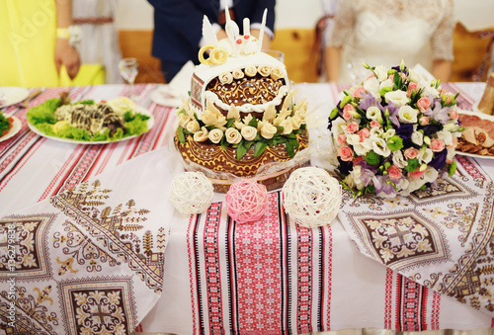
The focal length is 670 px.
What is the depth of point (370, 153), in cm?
141.6
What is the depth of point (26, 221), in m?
1.400
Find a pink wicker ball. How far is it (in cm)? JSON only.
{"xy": [246, 201], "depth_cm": 135.4}
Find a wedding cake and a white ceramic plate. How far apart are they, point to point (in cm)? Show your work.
Wedding cake: pixel (240, 114), depth: about 145.6 cm
White ceramic plate: pixel (98, 141), depth: about 170.9 cm
Difference in the image plane: about 37.1 cm
Depth difference = 170.9 - 145.6 = 25.3 cm
Distance = sqrt(difference in the image plane^2 + depth difference^2) = sqrt(37.1^2 + 25.3^2) = 44.9 cm
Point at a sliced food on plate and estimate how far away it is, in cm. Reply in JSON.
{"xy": [89, 120], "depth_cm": 172.5}
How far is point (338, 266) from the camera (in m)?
1.395
